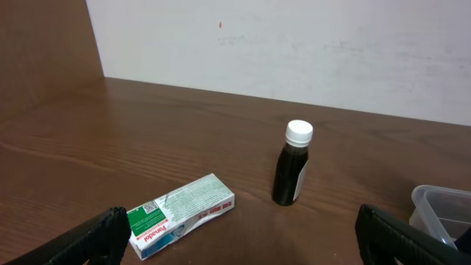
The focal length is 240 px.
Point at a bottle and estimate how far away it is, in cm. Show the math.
Position in the image: (293, 157)
Endpoints: (278, 160), (306, 165)
Apparent size = √((306 − 278)² + (165 − 160)²) = 28 px
True size ≈ 3.3 cm
Distance = focal length × true size / apparent size = 240 × 3.3 / 28 = 28.3 cm
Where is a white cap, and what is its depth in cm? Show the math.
Position in the image: (299, 127)
Endpoints: (285, 133), (312, 133)
Apparent size = 312 − 285 = 27 px
True size ≈ 2.9 cm
Distance = focal length × true size / apparent size = 240 × 2.9 / 27 = 25.8 cm
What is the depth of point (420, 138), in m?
0.486
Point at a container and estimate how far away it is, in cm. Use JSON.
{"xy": [437, 201], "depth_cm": 21.5}
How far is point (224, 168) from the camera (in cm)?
37.9
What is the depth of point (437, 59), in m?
0.487
